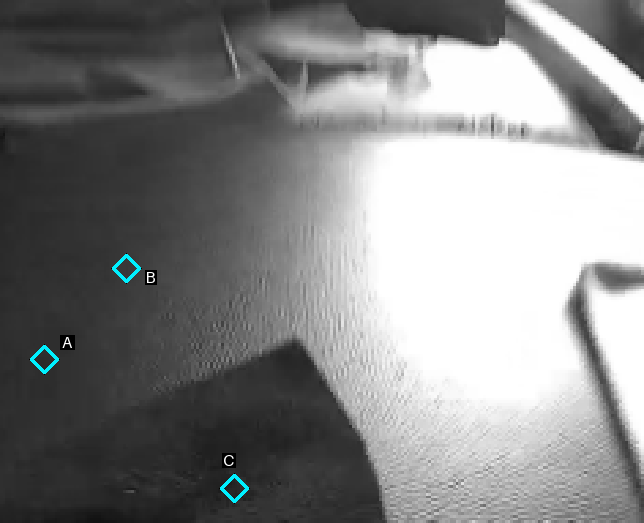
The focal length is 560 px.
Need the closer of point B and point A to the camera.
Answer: Point A.
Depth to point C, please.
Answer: 17.2 centimeters.
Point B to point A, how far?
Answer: 6.3 centimeters.
